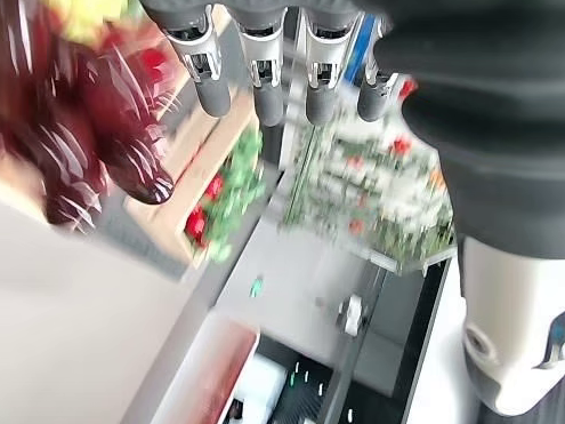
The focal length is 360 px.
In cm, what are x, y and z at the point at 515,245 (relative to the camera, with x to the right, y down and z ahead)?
(6.3, 0.9, 9.2)

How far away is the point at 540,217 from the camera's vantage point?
81mm

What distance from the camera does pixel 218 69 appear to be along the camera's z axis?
146 millimetres

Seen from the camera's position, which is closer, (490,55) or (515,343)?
(490,55)

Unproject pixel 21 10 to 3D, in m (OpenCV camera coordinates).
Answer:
(-0.102, -0.079, 0.151)

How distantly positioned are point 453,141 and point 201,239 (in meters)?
0.888

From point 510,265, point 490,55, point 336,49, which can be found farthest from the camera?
point 336,49

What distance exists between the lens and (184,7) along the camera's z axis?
0.089 meters

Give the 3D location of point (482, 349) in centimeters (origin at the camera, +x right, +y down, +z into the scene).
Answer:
(8.3, 5.7, 14.1)

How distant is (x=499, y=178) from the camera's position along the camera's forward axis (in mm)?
78

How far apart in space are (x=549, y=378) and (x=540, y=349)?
43mm

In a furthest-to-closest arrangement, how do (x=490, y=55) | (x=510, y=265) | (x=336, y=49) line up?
(x=336, y=49)
(x=510, y=265)
(x=490, y=55)

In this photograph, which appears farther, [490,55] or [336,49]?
[336,49]

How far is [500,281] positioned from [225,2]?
10.9 centimetres

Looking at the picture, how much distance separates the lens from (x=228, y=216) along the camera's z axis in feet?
2.939

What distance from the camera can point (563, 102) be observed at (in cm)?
5.8

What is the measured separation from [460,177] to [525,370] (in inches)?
4.08

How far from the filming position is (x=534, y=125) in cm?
6.4

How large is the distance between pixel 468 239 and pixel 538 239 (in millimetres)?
21

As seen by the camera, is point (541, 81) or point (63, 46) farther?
point (63, 46)

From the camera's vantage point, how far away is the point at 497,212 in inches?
3.44

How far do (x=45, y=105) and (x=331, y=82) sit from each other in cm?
11.7

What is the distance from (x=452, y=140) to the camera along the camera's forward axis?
0.075 m
